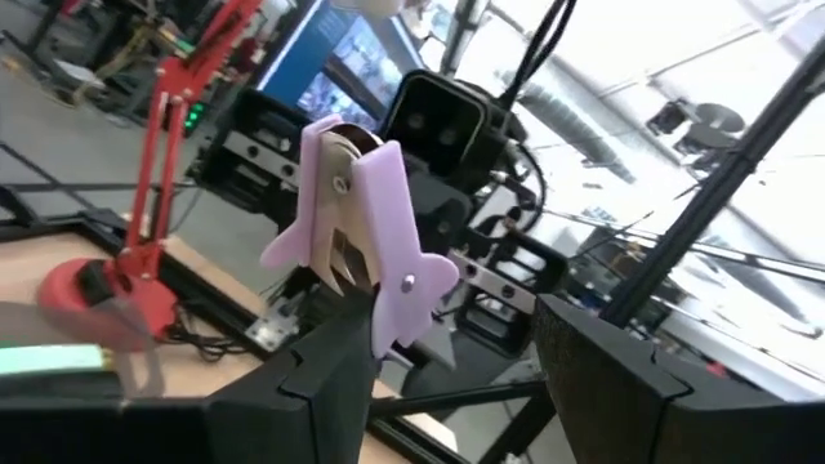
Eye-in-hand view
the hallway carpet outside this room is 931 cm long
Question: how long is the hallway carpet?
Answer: the hallway carpet is 931 cm long.

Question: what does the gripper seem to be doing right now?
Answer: picking up or holding a staple remover

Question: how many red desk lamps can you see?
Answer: just one

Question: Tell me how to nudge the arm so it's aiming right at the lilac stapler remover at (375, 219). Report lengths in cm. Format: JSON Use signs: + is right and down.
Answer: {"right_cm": -1.8, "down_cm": -3.1}

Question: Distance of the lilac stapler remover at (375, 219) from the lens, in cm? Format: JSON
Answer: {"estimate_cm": 8.1}

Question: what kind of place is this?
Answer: a robotics lab or workshop

